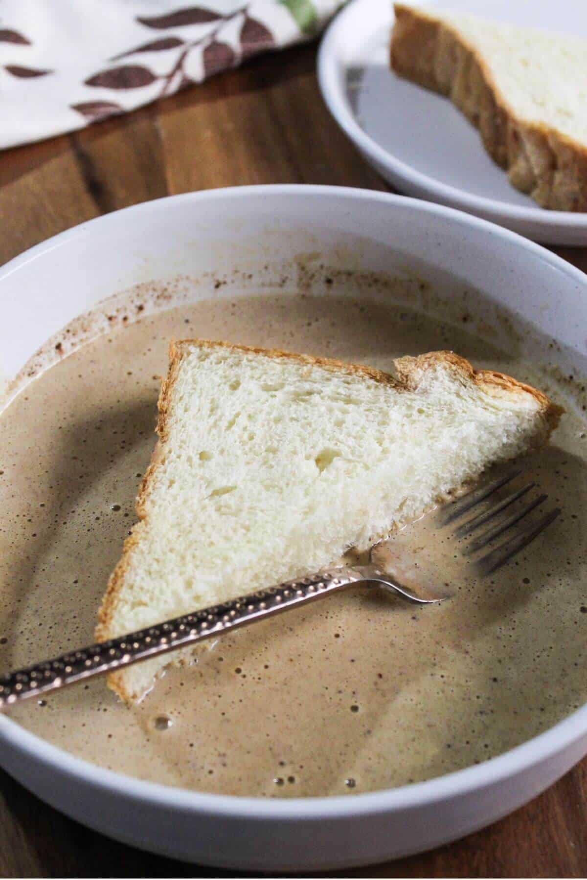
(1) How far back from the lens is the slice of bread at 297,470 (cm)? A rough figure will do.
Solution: The slice of bread at 297,470 sits about 35 cm away.
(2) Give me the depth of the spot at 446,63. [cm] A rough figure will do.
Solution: Its depth is about 49 cm.
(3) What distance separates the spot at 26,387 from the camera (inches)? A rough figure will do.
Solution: I'd estimate 16 in.
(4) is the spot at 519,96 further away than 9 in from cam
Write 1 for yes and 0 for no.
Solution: 1
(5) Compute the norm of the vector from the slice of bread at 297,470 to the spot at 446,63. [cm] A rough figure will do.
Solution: About 21 cm, straight-line.
